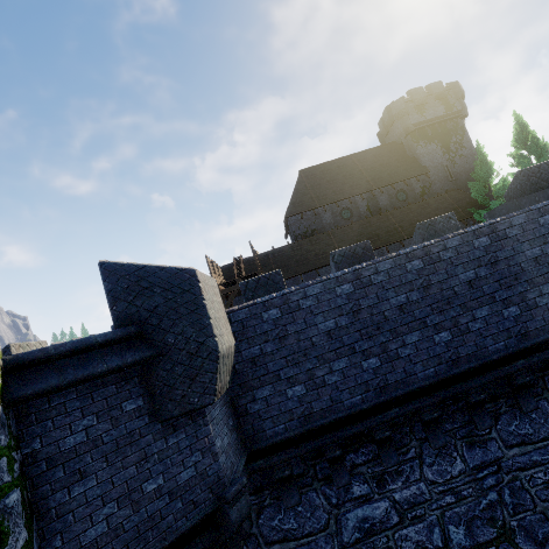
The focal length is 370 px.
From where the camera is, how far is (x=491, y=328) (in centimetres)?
705

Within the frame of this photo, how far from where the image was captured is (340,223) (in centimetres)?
3620

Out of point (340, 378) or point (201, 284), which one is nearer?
point (201, 284)

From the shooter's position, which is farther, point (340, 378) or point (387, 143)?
point (387, 143)

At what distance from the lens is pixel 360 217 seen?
1424 inches

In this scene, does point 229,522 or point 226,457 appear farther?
point 226,457

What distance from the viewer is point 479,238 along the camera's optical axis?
23.9 feet

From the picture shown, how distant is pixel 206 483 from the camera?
17.1 feet

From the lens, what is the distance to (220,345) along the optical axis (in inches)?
206

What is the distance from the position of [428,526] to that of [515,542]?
1717 millimetres

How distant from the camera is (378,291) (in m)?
7.25

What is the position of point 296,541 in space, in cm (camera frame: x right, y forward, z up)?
(45, 728, -498)

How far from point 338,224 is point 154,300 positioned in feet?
106

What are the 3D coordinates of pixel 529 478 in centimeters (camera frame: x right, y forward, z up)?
(507, 717, -403)

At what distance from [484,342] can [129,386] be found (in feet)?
20.5

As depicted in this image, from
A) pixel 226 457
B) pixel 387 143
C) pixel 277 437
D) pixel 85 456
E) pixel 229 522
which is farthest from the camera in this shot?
pixel 387 143

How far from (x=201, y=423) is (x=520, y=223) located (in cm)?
711

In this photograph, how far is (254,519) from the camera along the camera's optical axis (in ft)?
24.2

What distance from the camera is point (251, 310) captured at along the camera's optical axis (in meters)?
7.33

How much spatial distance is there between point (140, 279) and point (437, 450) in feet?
21.1

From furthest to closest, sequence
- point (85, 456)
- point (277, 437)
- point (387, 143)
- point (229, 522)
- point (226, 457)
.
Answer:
point (387, 143)
point (277, 437)
point (226, 457)
point (229, 522)
point (85, 456)

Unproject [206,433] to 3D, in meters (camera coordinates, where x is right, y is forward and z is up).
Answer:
(-0.91, 5.41, -2.18)

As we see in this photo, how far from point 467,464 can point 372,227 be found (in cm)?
2824
